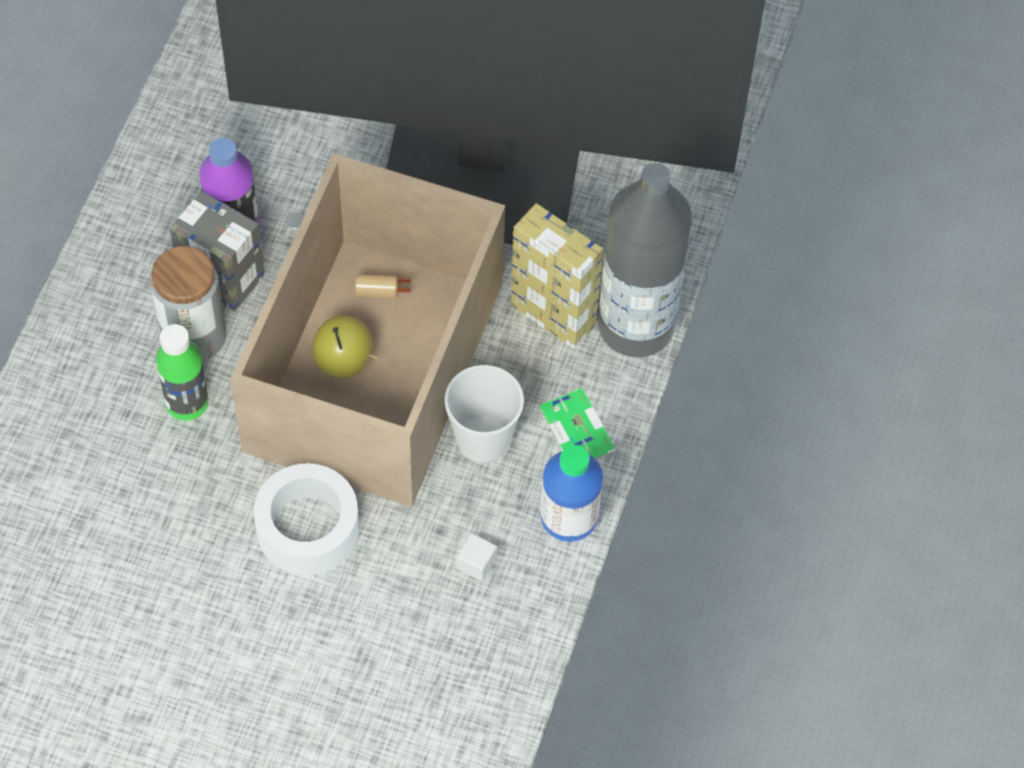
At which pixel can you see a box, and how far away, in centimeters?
[223,245], 277.0 centimeters

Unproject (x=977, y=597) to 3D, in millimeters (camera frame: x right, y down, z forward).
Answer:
(671, 308, 3622)

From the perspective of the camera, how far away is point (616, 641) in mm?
3579

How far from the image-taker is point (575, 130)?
2.83m

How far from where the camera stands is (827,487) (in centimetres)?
370.1

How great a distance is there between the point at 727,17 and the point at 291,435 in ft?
2.10

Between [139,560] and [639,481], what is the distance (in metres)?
1.15

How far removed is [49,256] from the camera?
386.0 cm

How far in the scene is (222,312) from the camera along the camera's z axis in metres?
2.79

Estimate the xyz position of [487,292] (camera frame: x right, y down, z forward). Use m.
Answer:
(-0.027, -0.102, 2.797)

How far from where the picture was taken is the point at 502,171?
2.94 m

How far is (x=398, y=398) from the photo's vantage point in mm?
2808

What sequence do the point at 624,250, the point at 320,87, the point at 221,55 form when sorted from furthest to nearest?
the point at 221,55 → the point at 320,87 → the point at 624,250

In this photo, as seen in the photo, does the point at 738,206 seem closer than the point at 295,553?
No

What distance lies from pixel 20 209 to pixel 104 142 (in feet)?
0.57

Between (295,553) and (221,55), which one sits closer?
(295,553)

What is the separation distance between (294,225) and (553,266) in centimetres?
35.5

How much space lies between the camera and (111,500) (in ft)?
9.00
